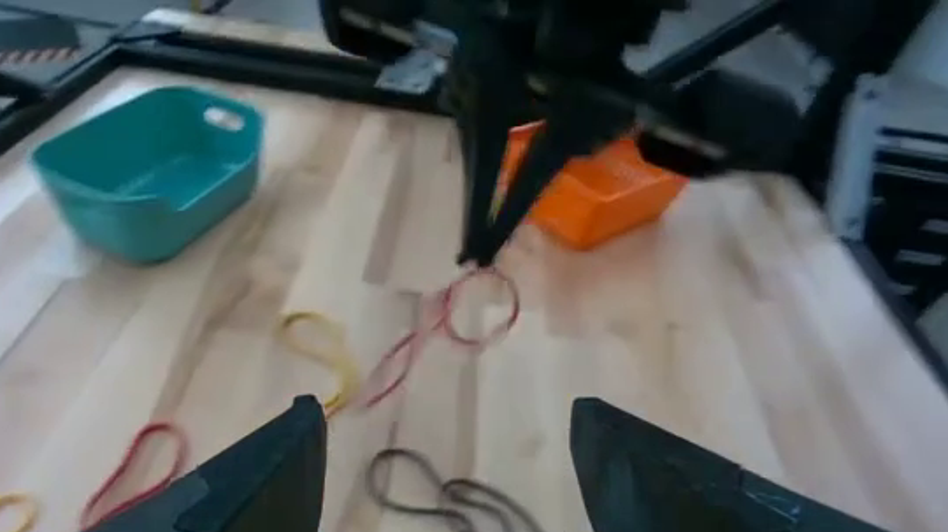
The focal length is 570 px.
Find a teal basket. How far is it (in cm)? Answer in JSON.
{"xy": [146, 172], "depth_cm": 46.0}
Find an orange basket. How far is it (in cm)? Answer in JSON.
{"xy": [596, 216], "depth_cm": 42.6}
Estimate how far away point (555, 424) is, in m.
0.331
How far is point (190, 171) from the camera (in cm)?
47.1
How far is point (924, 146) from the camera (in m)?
0.629
